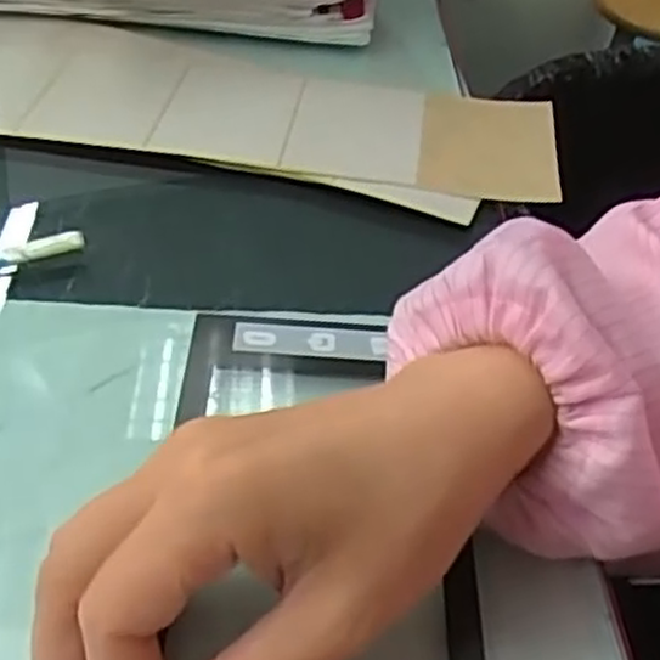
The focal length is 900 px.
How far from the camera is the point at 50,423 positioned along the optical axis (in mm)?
323

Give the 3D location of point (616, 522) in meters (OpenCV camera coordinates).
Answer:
(0.080, 0.053, 0.259)

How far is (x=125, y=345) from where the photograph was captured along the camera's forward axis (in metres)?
0.348

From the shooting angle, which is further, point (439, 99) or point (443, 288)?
point (439, 99)

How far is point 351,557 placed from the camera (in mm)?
219

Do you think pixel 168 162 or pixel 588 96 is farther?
pixel 588 96

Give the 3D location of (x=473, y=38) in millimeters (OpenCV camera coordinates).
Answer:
(258, -525, 1592)

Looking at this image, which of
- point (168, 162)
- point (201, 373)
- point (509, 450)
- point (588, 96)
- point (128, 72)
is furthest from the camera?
point (588, 96)

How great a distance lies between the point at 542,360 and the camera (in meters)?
0.256

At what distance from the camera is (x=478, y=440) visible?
9.37 inches

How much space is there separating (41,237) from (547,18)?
4.767ft

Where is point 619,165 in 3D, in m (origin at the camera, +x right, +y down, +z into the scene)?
(0.331, -0.189, 1.032)

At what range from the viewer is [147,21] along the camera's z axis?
52.9 centimetres

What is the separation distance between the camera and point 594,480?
0.253 m

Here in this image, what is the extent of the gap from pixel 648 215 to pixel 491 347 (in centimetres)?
11.9

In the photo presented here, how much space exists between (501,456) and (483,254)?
6.5 centimetres

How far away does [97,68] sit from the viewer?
49.2 centimetres

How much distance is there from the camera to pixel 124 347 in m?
0.348

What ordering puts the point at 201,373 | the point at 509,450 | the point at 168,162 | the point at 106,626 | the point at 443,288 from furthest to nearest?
the point at 168,162 → the point at 201,373 → the point at 443,288 → the point at 509,450 → the point at 106,626

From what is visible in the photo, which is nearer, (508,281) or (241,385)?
(508,281)

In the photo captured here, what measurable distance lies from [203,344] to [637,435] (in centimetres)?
16.5

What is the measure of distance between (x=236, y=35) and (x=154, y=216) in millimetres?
172

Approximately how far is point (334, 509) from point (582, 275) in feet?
0.405
